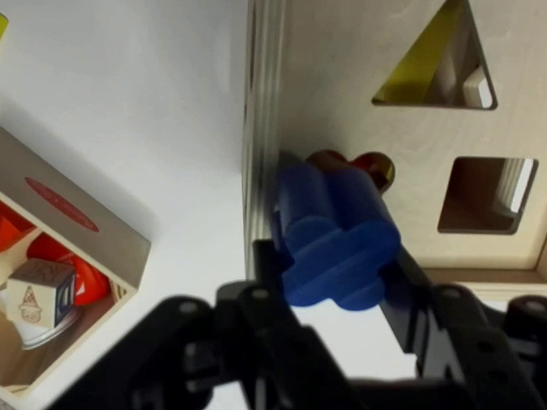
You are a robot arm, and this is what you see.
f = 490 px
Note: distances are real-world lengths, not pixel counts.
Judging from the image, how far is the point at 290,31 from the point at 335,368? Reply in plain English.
Roughly 0.120 m in a straight line.
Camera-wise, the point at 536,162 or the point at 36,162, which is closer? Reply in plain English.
The closer one is the point at 536,162.
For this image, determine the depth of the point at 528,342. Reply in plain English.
The depth is 0.119 m.
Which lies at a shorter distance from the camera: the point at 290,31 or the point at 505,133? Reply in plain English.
That would be the point at 290,31.
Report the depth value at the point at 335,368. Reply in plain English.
Roughly 0.092 m from the viewpoint.
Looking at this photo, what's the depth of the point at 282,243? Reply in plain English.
Approximately 0.151 m.
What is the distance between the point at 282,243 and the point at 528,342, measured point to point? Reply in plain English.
About 0.069 m.
